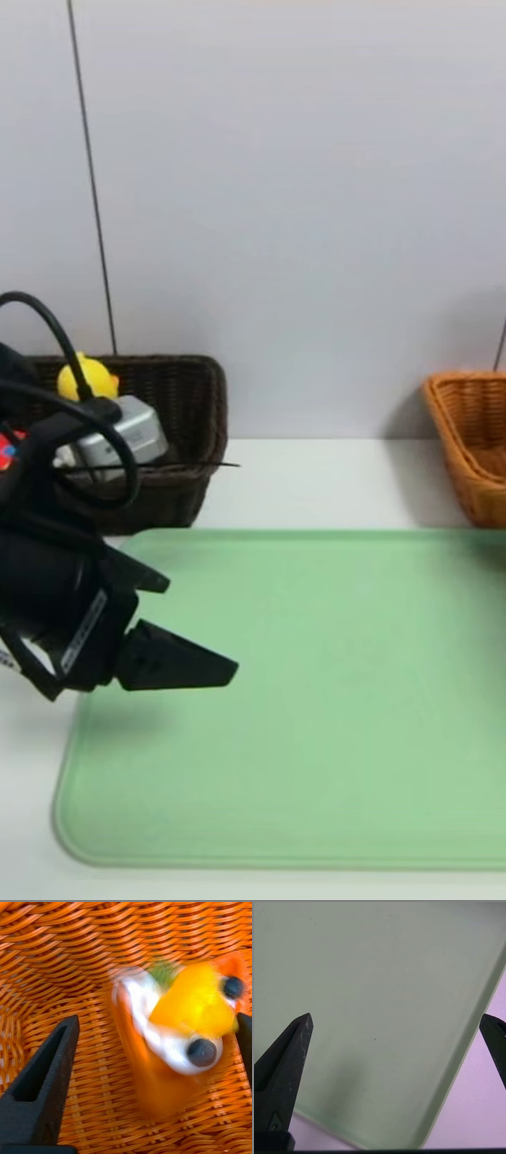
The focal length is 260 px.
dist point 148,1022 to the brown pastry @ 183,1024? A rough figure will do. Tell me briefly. Estimated: 20 mm.
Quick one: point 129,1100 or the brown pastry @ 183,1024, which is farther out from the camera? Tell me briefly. Farther: point 129,1100
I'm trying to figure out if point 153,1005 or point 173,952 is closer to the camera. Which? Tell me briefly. Point 153,1005, it seems.
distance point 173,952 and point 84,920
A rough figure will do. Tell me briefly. Roughly 69 mm in a straight line.
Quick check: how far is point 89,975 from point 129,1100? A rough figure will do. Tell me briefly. Best guess: 97 mm.
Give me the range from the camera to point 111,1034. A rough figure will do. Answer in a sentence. The depth is 197 mm.
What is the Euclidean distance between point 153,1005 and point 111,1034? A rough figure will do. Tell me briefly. 61 mm or so.
